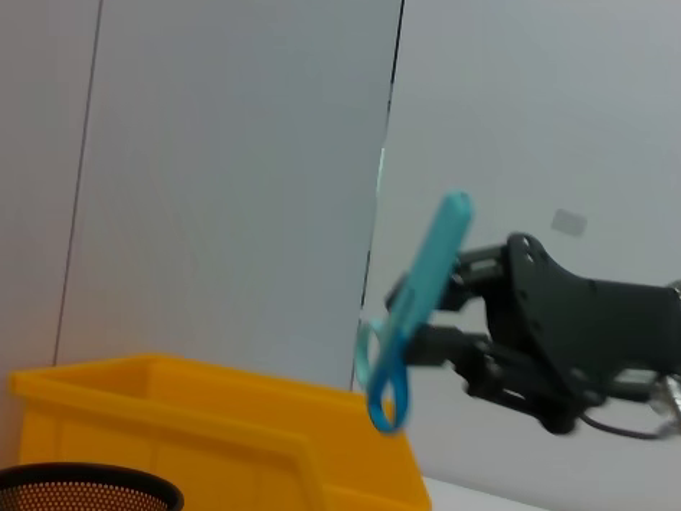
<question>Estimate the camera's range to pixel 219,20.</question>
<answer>642 mm</answer>
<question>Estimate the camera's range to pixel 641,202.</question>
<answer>792 mm</answer>
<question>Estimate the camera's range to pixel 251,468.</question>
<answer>446 mm</answer>
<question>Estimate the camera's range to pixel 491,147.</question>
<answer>849 mm</answer>
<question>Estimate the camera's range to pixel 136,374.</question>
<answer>599 mm</answer>
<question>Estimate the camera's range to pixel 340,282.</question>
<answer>860 mm</answer>
